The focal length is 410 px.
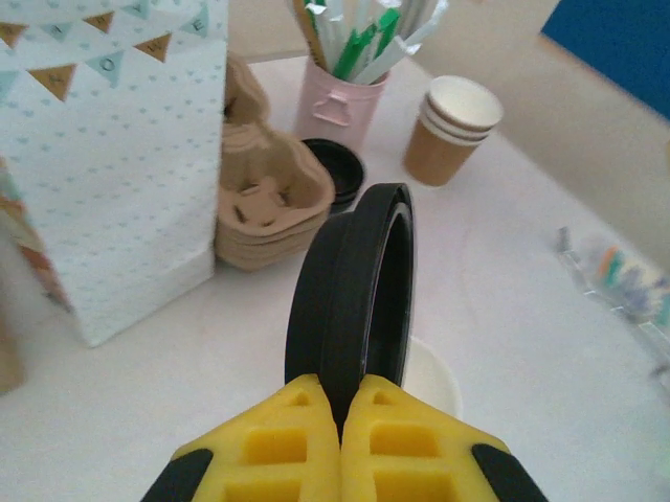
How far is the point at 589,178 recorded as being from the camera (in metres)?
0.64

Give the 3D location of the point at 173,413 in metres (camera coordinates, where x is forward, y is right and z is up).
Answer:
(0.304, -0.121, -0.122)

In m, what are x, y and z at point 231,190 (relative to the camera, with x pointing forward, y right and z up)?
(0.377, -0.095, 0.055)

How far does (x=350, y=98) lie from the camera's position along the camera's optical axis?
436 mm

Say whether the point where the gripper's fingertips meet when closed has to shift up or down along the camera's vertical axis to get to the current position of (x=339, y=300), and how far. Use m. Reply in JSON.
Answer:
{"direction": "up", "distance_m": 0.024}

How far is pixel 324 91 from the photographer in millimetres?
434

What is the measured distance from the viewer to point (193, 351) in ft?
1.10

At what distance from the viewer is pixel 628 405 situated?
1.350ft

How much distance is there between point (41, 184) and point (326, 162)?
0.32 meters

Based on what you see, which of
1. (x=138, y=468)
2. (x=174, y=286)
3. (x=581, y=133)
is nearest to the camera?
(x=138, y=468)

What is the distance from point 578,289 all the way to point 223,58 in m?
0.47

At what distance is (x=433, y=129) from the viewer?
1.488ft

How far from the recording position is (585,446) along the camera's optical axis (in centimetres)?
37.3

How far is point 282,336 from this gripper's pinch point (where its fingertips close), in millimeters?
277

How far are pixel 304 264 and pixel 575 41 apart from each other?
68.2 centimetres

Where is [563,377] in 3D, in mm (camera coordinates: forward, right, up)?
(412, 231, -128)

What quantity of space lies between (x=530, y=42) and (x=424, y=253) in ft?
1.41

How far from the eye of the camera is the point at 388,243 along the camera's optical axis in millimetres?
151

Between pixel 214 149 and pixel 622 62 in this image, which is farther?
pixel 622 62

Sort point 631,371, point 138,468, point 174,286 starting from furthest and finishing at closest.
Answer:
point 631,371 → point 174,286 → point 138,468

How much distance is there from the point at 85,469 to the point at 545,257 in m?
0.51

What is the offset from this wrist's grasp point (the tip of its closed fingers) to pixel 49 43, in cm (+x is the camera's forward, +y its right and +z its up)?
(6.2, -11.1, 11.4)

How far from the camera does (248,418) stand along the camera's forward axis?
0.07 metres

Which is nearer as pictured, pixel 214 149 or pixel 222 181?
pixel 214 149

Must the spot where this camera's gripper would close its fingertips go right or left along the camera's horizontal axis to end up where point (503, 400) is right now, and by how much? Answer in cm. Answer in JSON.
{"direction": "right", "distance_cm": 15.4}

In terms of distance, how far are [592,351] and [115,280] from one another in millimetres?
466

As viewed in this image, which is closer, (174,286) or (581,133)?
(174,286)
